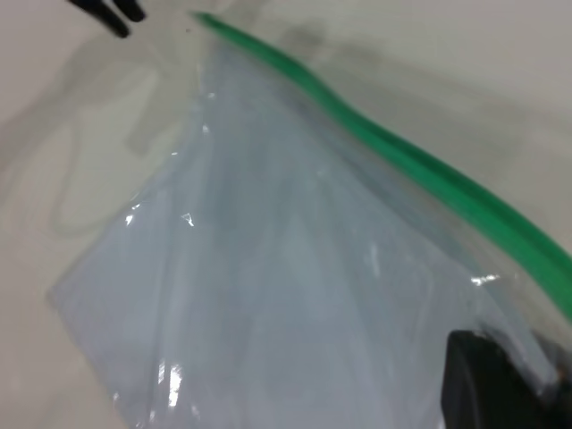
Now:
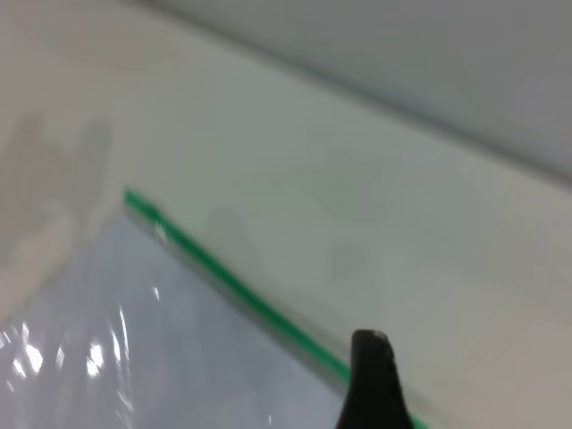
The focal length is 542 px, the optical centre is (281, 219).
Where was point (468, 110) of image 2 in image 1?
out of view
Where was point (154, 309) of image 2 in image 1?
[345, 168]
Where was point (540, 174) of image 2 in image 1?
out of view
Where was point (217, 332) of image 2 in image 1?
[432, 203]
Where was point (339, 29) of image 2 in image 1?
out of view
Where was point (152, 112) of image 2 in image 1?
out of view
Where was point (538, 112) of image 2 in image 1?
out of view
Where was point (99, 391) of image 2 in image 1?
[271, 262]
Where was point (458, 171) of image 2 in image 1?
out of view
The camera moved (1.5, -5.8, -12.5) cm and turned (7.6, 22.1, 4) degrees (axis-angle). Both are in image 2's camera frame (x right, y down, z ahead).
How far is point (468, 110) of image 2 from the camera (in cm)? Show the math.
In image 1: out of view, so can't triangulate
Depth by eye ≈ 44.5 cm
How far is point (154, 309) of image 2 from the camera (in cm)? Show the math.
In image 1: (345, 168)
Lens distortion: small
With the camera's turn undone = (345, 168) rotated by (-7.6, -22.1, -4) degrees = (131, 244)
Shift in y = 244 - 309 = -65 px
Pixels from centre = 244 - 219 = 25 px
Depth = (focal length · move down - pixels from centre · move ahead) / shift = (542 · (-5.8) - 25 · (-12.5)) / (-65) = (-3143.6 - (-312.5)) / (-65) = -2831.1 / (-65) = 43.6 cm
